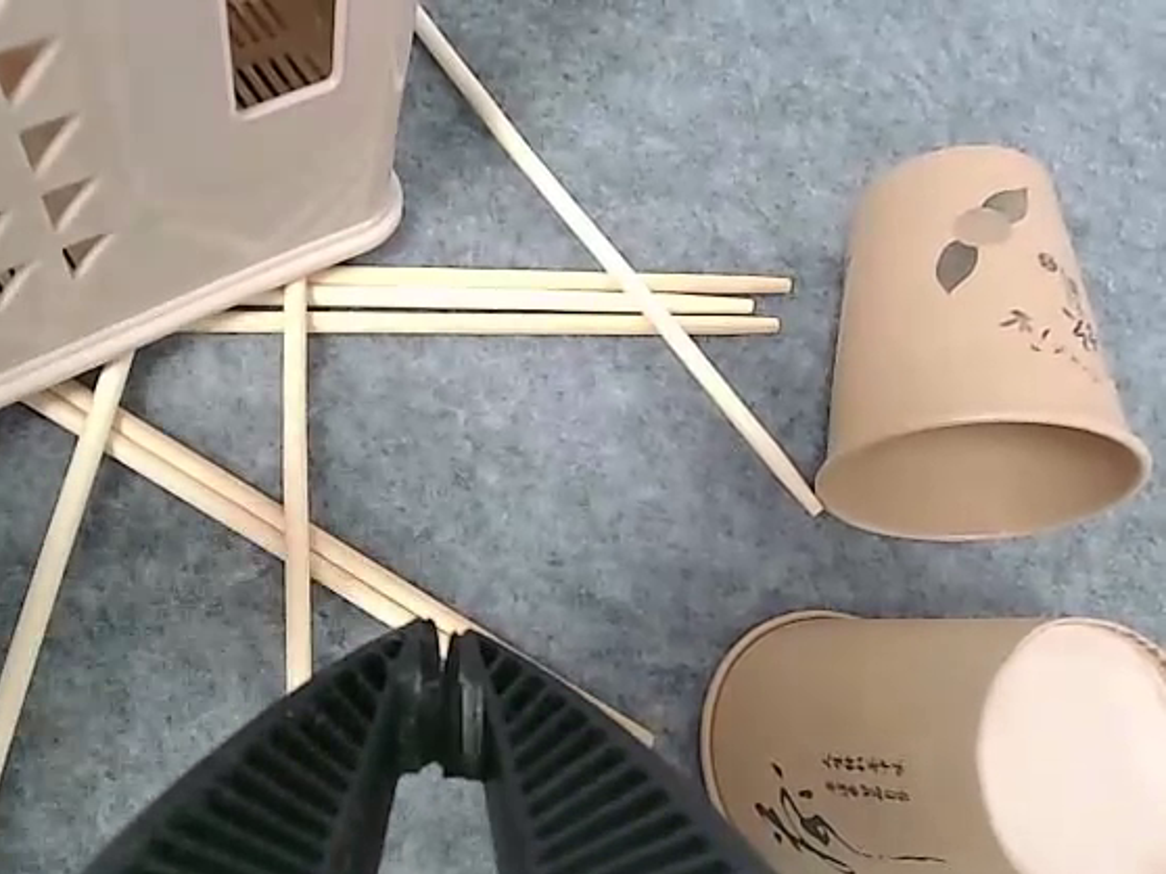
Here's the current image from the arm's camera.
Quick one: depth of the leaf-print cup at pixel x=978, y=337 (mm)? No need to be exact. 217 mm from the camera.
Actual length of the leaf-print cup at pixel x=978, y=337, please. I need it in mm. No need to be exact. It comes to about 104 mm.
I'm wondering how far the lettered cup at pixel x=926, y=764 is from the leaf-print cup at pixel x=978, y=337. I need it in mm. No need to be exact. Best guess: 101 mm.
